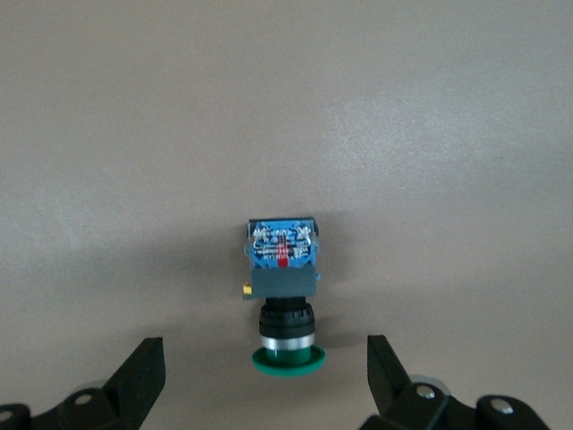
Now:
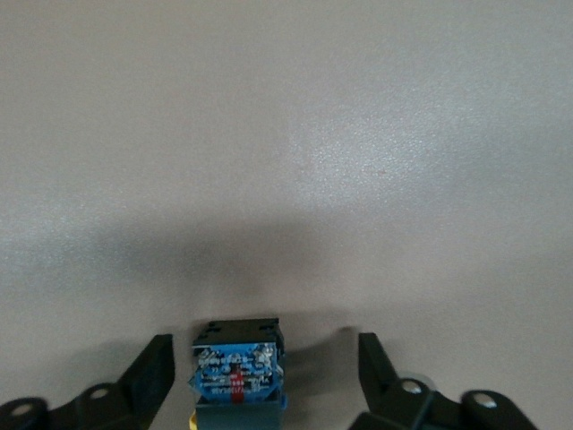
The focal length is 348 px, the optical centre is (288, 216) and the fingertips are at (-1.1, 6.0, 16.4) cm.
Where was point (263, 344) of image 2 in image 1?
[303, 222]
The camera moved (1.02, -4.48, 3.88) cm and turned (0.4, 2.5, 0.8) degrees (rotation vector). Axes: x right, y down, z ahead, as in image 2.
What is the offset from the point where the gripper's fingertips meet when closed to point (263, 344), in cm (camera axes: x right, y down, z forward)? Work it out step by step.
Match in image 1: (303, 222)
Lens distortion: small
Without the rotation = (303, 222) rotated by (-0.4, -2.5, -0.8) degrees = (288, 224)
Parallax in y = 224 − 344 = -120 px
Pixels from centre = 224 − 216 = 8 px
Depth = (focal length × move down − pixels from centre × move ahead) ÷ parallax = (348 × (-4.48) − 8 × 3.88) ÷ (-120) = (-1559.04 − 31.04) ÷ (-120) = -1590.08 ÷ (-120) = 13.3 cm
Right of the camera = (x − centre x) × depth ÷ focal length = (263 − 288) × 13.3 ÷ 348 = -1.0 cm
Down from the camera = (y − centre y) × depth ÷ focal length = (344 − 216) × 13.3 ÷ 348 = 4.9 cm
Offset = (right, down, depth) − fingertips = (-1.0, 4.9, 13.3) − (-1.1, 6.0, 16.4) = (0.1, -1.1, -3.1) cm
Would the fingertips close on that exact spot? maybe
